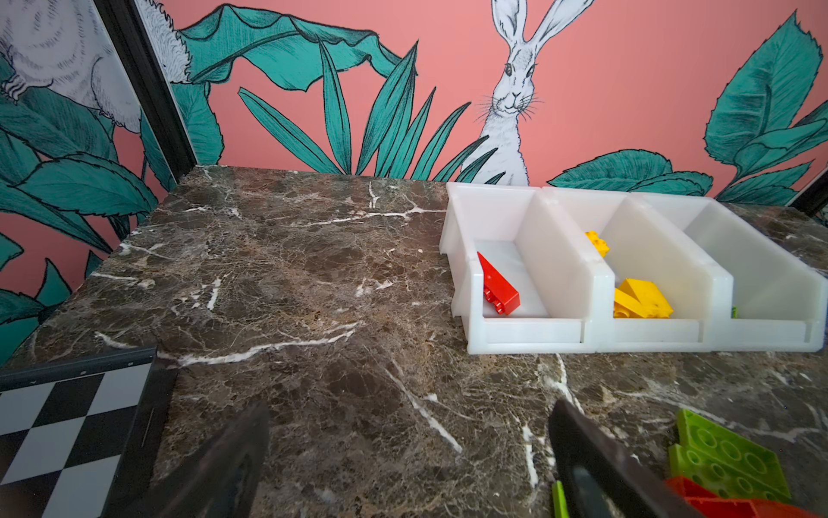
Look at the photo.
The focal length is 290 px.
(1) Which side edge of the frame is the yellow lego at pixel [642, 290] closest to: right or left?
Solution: Right.
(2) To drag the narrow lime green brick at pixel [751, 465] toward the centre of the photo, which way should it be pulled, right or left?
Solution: Left.
